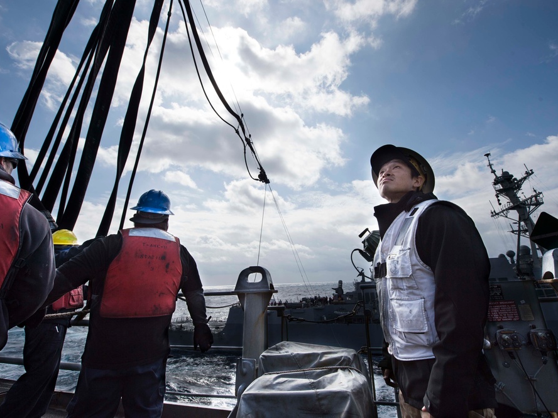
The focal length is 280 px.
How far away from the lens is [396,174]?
1839 millimetres

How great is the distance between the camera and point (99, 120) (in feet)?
10.9

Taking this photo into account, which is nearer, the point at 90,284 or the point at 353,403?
the point at 353,403

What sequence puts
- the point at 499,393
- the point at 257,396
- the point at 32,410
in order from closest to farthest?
the point at 257,396
the point at 499,393
the point at 32,410

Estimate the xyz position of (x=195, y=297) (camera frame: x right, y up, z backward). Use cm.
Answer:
(-82, -88, -279)

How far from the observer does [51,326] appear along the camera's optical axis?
3.17 meters

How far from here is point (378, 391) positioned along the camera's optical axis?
1405cm

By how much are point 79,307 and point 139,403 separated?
240cm

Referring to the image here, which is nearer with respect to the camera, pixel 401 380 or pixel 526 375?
pixel 401 380

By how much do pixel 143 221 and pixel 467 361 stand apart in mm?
2667

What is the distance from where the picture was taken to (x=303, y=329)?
23.9 m

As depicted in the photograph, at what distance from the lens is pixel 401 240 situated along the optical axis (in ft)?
5.12

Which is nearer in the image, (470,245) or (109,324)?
(470,245)

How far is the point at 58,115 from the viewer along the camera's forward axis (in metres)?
3.52

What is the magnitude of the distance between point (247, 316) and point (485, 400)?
7.12 feet

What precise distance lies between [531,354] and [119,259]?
3603 mm

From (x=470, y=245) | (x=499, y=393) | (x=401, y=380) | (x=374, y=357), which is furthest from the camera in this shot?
(x=374, y=357)

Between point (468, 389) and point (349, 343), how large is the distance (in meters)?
24.0

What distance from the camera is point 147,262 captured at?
94.8 inches

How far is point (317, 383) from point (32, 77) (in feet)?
13.2

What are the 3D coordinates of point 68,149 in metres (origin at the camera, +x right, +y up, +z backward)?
(-2.57, 0.73, -3.55)

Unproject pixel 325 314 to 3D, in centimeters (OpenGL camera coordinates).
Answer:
(425, -942, -2461)

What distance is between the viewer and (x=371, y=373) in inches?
98.3
